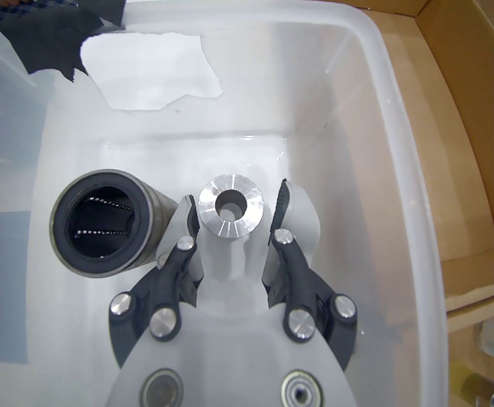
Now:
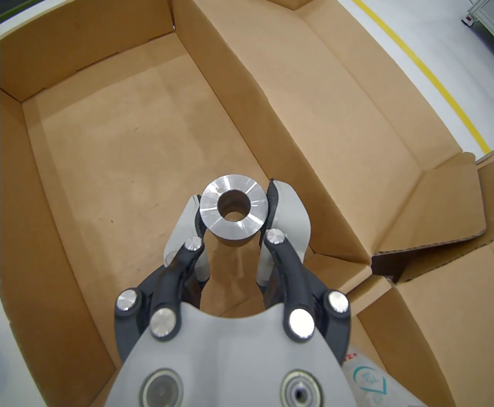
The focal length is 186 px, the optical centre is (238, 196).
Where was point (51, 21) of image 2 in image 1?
out of view
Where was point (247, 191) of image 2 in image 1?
moved
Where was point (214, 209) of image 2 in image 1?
moved
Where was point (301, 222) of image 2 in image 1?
moved
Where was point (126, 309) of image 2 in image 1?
on the gripper
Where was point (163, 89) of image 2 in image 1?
[406, 55]
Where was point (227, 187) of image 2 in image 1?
moved
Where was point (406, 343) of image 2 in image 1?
out of view
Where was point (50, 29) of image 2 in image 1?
out of view
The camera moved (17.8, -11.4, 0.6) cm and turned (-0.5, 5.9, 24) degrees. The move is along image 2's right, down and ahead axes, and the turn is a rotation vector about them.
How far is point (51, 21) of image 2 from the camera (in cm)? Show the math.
Same point in image 1: out of view, so can't triangulate
Depth by eye ~ 15.0 cm
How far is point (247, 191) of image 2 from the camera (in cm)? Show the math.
Same point in image 1: it moved, so can't triangulate
Depth by eye ~ 11.0 cm
